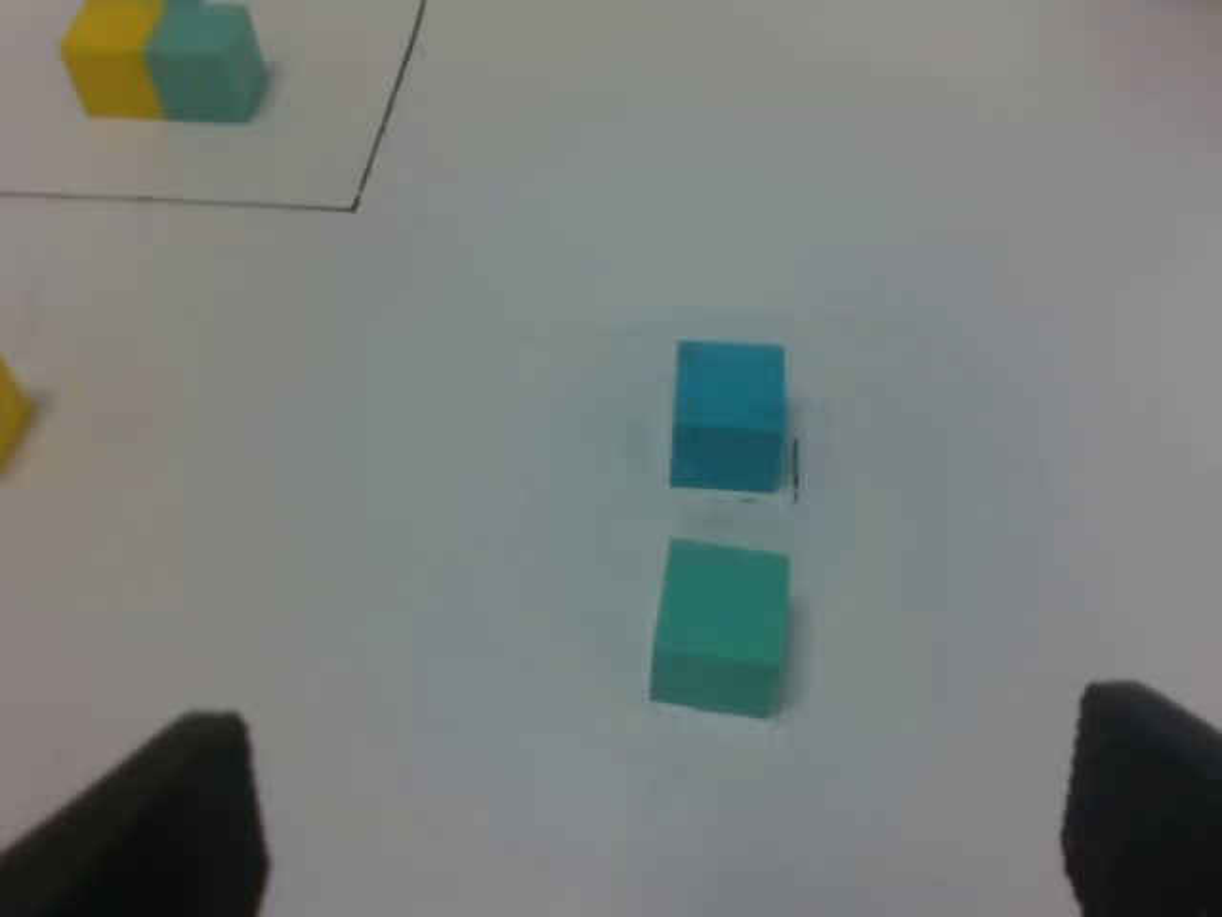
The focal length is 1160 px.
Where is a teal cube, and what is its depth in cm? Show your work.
Position in the image: (722, 616)
Endpoints: (711, 709), (733, 548)
Size in pixels = sqrt((733 - 711)^2 + (709 - 548)^2) = 162 px
Actual size: about 5.3 cm
Distance = focal length * actual size / size in pixels = 1160 * 5.3 / 162 = 38.0 cm
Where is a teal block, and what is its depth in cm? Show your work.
Position in the image: (205, 62)
Endpoints: (147, 62), (262, 62)
Size in pixels = 262 - 147 = 115 px
Actual size: about 5.4 cm
Distance = focal length * actual size / size in pixels = 1160 * 5.4 / 115 = 54.5 cm
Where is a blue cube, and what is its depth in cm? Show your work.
Position in the image: (728, 447)
Endpoints: (726, 490), (734, 345)
Size in pixels = sqrt((734 - 726)^2 + (490 - 345)^2) = 145 px
Actual size: about 5.5 cm
Distance = focal length * actual size / size in pixels = 1160 * 5.5 / 145 = 44.0 cm
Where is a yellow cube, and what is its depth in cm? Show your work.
Position in the image: (107, 37)
Endpoints: (63, 59), (144, 59)
Size in pixels = 144 - 63 = 81 px
Actual size: about 3.7 cm
Distance = focal length * actual size / size in pixels = 1160 * 3.7 / 81 = 53.0 cm
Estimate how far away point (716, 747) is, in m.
0.376
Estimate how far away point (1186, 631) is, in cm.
40.8
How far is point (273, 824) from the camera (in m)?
0.358
